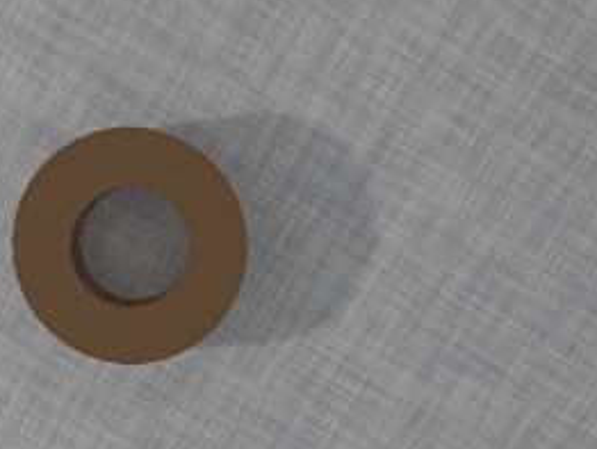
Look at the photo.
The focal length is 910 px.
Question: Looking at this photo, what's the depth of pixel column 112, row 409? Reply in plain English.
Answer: 261 millimeters from the camera.

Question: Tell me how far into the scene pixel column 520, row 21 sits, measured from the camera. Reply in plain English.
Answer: The depth is 266 millimeters.

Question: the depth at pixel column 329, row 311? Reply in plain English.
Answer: Maybe 265 millimeters.

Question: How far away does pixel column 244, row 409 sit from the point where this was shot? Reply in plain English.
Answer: 264 millimeters, roughly.

